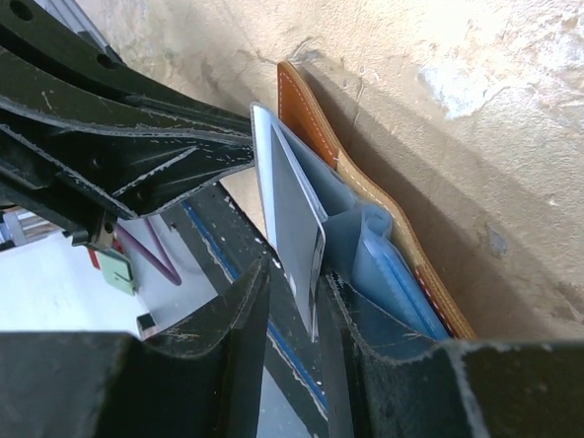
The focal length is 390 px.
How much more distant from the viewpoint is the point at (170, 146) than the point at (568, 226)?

3.1 inches

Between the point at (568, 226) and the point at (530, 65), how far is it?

1.6 inches

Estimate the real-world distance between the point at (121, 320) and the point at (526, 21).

108.2 inches

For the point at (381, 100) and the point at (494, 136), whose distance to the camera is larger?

The point at (381, 100)

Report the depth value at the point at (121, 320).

97.8 inches

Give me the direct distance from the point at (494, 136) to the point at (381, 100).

1.6 inches

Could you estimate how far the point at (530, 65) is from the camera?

3.6 inches

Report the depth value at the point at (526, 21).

3.5 inches

